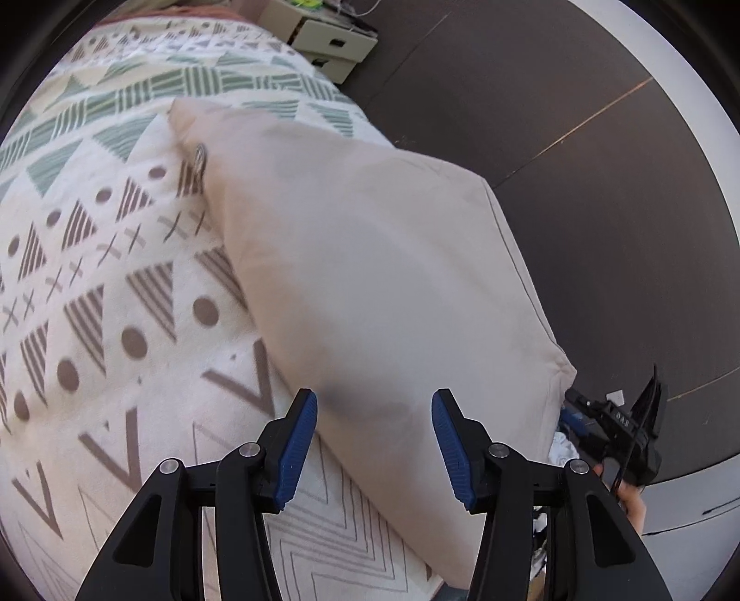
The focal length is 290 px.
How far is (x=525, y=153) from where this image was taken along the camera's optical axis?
0.797 m

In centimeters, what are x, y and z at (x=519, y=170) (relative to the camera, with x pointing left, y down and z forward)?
(-54.8, -56.4, 84.7)

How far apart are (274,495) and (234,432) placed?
67mm

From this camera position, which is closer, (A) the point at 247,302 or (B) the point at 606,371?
(A) the point at 247,302

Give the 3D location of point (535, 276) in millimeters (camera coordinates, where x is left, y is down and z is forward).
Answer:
(-657, -181, 999)

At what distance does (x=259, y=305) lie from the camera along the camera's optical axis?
0.473ft

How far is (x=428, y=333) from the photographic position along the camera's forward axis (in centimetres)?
18.9

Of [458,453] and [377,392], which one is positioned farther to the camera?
[377,392]

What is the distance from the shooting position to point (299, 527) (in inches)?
4.64

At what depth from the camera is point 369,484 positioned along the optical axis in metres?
0.144

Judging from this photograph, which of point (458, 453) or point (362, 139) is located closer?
point (458, 453)

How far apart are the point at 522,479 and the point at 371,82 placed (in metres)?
1.478

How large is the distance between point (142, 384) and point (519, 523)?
15.7cm

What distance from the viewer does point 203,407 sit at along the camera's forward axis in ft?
0.379

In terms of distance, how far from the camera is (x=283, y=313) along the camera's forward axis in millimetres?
143

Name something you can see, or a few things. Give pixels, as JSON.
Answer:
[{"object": "patterned blanket", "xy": [101, 287]}]

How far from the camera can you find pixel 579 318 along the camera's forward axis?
93.2 cm
